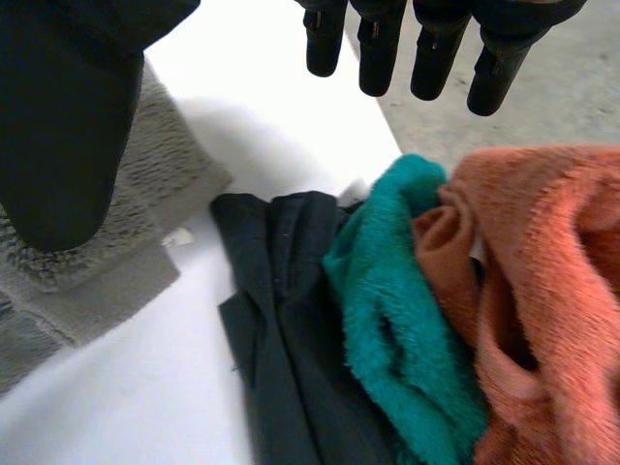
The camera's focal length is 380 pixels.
Operator: Please compare the point at <251, 203> and the point at <357, 87> and say which is nearer to the camera.
Robot: the point at <251, 203>
Operator: Depth estimate for the point at <302, 212>, please.
Robot: 194 mm
Operator: Where along the depth axis is the point at <458, 119>, counting from the camera?
Robot: 501 mm
Operator: Compute the depth of the point at <15, 364> in camera coordinates.
Robot: 120 mm
Operator: Compare the point at <345, 236> with the point at <406, 332>: which one is closer to the camera?
Robot: the point at <406, 332>
